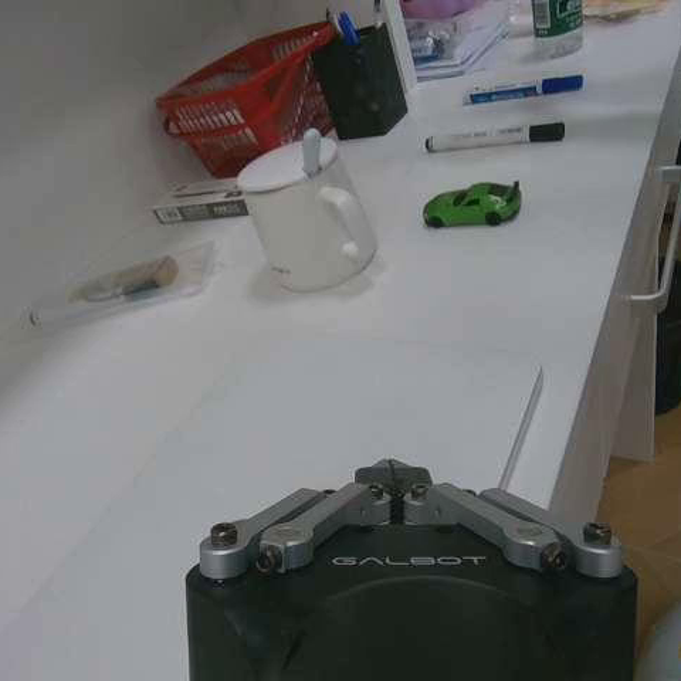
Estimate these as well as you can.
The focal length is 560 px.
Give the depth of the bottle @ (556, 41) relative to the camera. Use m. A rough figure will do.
Roughly 0.69 m from the viewpoint.

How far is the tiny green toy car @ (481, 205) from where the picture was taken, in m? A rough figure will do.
Estimated at 0.44 m.

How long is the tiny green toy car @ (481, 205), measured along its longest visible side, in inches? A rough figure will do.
Roughly 3 in.

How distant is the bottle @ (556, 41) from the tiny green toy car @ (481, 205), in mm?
My estimate is 391 mm.

